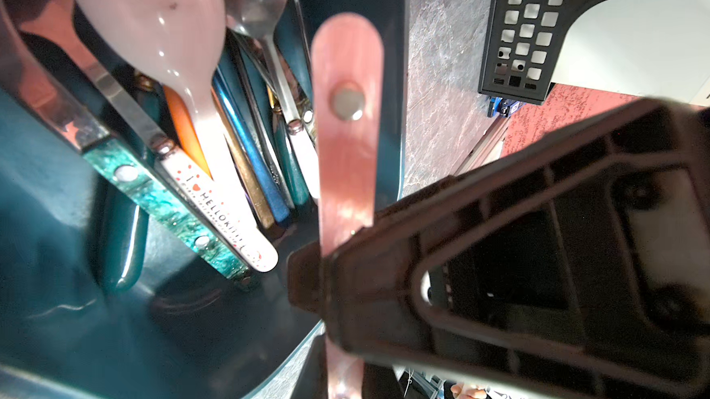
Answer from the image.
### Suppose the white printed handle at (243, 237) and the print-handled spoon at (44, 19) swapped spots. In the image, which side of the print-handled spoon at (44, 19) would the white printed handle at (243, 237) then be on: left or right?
left

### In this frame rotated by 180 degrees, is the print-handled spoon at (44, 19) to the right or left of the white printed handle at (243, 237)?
right

